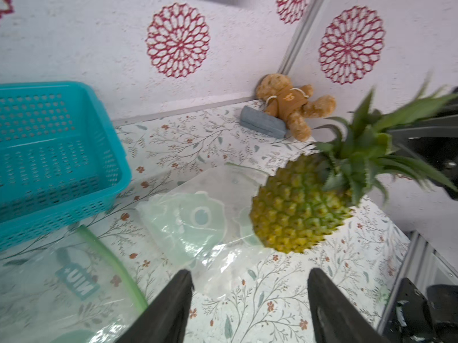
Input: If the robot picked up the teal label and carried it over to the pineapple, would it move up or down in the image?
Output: Up
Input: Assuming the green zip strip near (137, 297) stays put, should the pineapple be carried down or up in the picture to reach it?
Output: Down
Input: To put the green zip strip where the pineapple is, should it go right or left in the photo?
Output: Right
